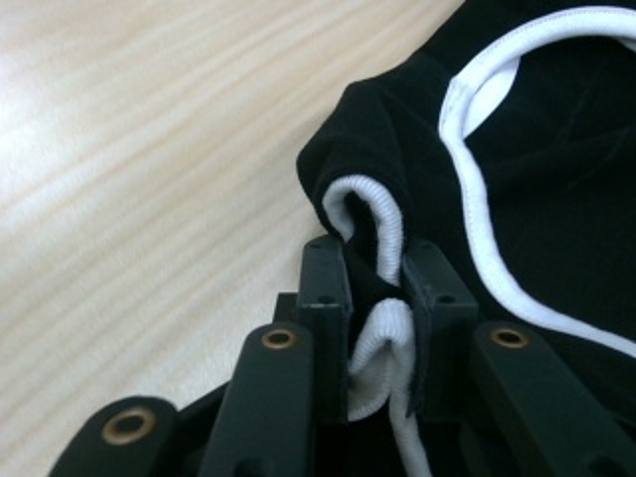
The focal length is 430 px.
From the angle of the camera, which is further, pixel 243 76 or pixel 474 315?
pixel 243 76

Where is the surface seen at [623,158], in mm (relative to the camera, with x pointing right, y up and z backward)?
(113, 30, -154)

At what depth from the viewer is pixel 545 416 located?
5.3 cm

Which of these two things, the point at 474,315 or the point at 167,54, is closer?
the point at 474,315

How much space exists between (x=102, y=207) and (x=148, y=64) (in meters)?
0.072

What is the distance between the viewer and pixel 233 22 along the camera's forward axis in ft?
0.657

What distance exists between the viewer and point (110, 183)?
0.155 metres

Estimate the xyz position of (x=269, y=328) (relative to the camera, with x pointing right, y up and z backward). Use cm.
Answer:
(-0.8, -1.6, -7.5)

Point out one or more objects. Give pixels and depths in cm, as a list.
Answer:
- black garment (607, 179): 15.4 cm

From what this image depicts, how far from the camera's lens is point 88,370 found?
0.124 metres

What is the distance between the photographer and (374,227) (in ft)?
0.387

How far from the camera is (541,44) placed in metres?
0.174

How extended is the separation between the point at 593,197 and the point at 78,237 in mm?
178

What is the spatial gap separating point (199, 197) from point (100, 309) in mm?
48

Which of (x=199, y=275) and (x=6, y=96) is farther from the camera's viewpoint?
(x=6, y=96)

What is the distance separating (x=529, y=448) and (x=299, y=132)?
14.1 cm

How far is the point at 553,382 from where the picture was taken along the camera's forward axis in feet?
0.194

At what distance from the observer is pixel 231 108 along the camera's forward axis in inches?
6.88
